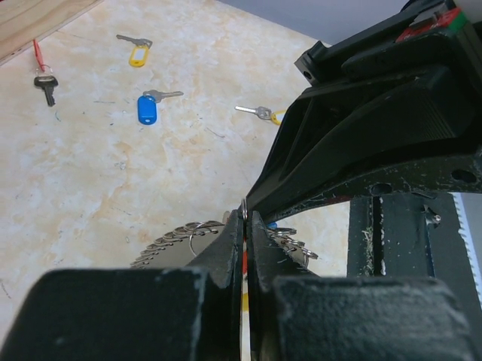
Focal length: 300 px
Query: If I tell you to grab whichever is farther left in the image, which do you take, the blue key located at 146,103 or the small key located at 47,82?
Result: The small key
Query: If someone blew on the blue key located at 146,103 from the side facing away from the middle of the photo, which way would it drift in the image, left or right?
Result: Right
